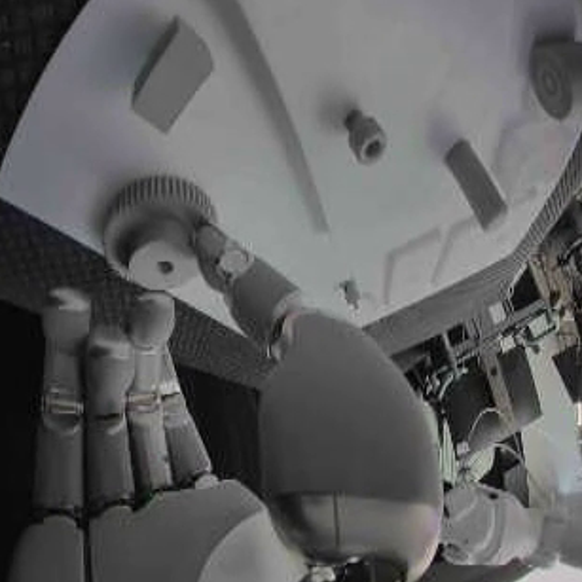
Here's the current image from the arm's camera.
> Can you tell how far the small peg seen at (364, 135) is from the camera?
Estimated at 88 mm.
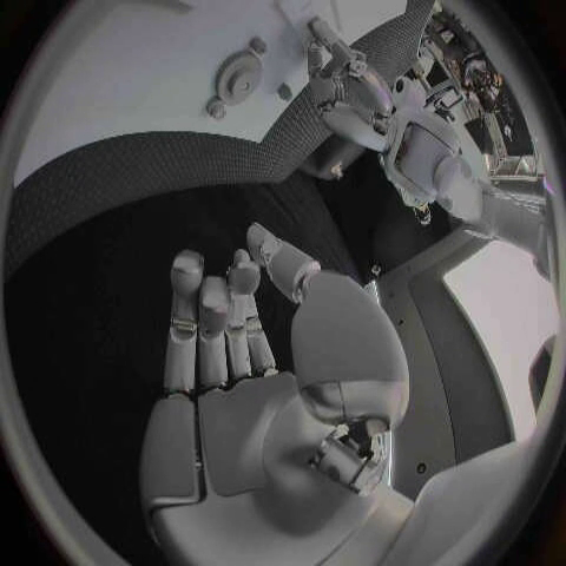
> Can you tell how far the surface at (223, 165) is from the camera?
Estimated at 286 mm.
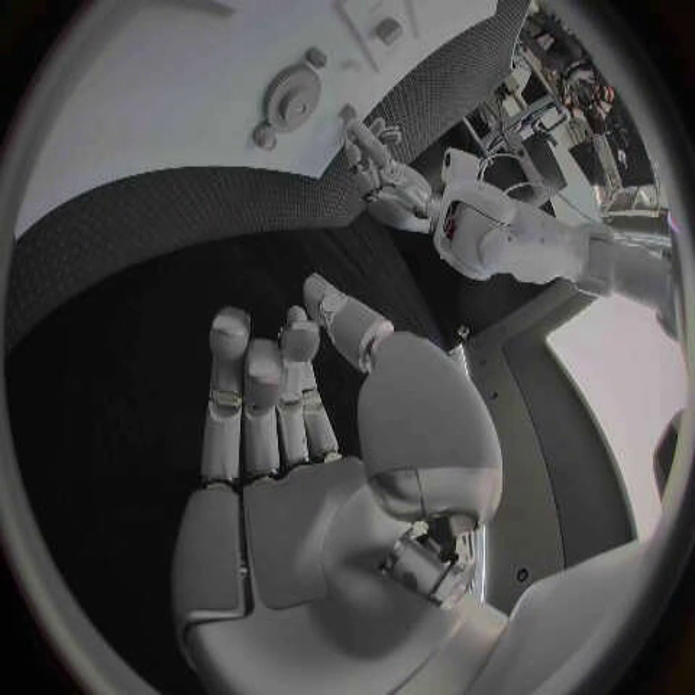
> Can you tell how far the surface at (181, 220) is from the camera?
Estimated at 156 mm.
